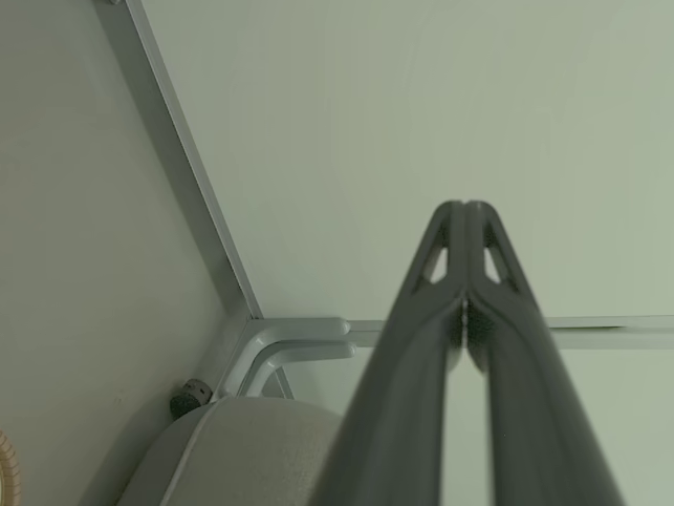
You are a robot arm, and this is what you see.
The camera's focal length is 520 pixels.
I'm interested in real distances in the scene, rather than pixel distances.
* **spatial distance the point at <276, 254> to the point at <427, 5>:** 0.48 m
* **the point at <574, 245> z distance from camera:** 0.74 m
* **the point at <276, 254> distance from viewpoint:** 0.89 m
* **closest to lens, the point at <427, 5> or the point at <145, 126>:** the point at <427, 5>
* **the point at <571, 246> range from camera:** 0.74 m
* **the point at <223, 364> farther than the point at <111, 174> by:** 0.29 m
* **est. distance the point at <111, 174> to the point at <571, 246>:** 0.67 m
